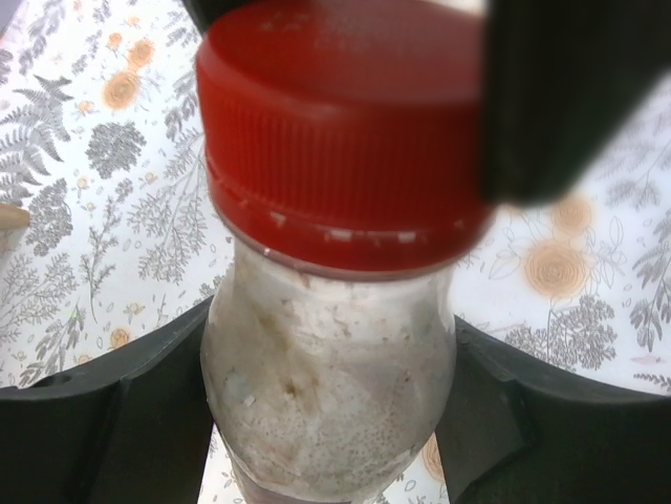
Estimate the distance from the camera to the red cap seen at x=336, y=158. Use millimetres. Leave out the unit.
54
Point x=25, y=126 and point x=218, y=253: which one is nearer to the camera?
point x=218, y=253
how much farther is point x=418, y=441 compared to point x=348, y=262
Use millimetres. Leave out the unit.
26
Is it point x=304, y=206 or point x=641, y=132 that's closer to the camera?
point x=304, y=206
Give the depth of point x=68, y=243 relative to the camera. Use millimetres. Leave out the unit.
376
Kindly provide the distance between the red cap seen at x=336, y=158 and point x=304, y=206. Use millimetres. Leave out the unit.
9
